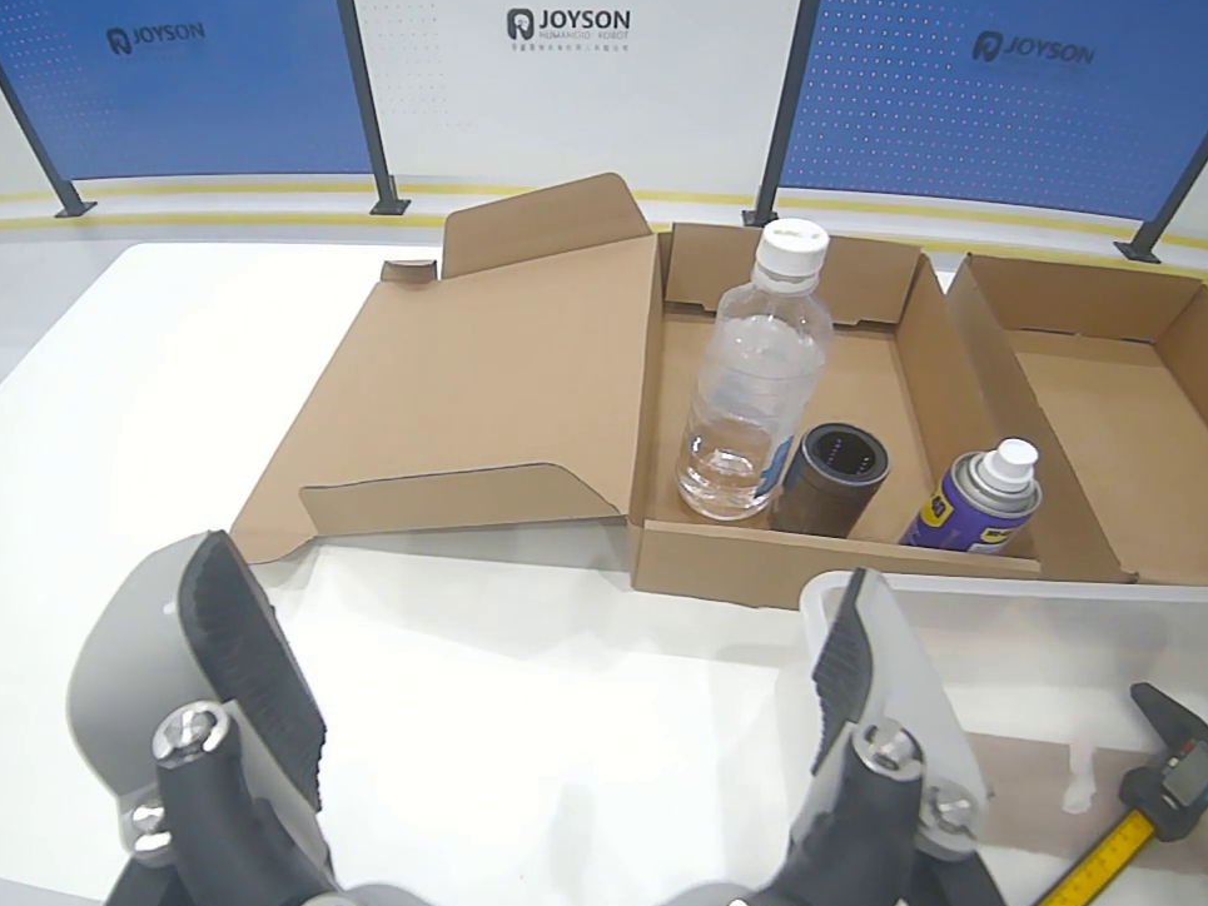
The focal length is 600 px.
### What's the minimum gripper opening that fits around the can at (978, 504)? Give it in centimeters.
Best guess: 5 cm.

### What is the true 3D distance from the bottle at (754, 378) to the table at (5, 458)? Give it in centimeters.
Best guess: 56 cm.

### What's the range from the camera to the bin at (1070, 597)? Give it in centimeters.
Its depth is about 26 cm.

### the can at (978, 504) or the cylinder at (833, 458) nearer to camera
The can is closer to the camera.

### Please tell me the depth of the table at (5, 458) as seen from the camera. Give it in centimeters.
Roughly 46 cm from the viewpoint.

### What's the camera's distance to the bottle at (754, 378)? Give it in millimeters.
Somewhere near 305 mm.

